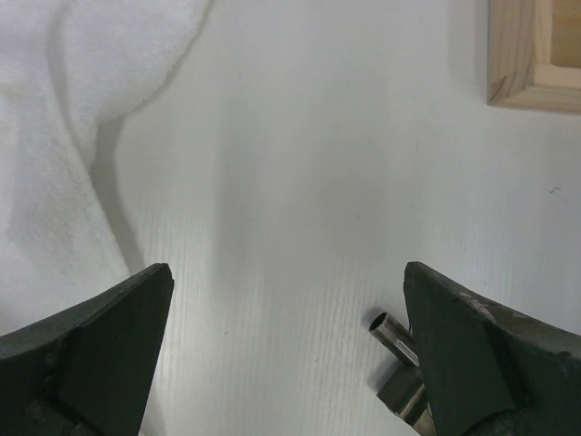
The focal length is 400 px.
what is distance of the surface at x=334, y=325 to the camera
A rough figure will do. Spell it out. two hundred ninety-five millimetres
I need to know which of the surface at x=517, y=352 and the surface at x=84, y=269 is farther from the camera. the surface at x=84, y=269
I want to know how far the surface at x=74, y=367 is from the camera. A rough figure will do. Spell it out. eighty-seven millimetres
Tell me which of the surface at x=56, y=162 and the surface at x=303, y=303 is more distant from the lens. the surface at x=303, y=303
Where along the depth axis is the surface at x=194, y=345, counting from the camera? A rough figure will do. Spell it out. two hundred eighty-one millimetres
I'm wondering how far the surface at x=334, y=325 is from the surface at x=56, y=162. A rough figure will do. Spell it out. two hundred twelve millimetres
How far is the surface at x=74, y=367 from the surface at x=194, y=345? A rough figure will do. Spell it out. two hundred three millimetres
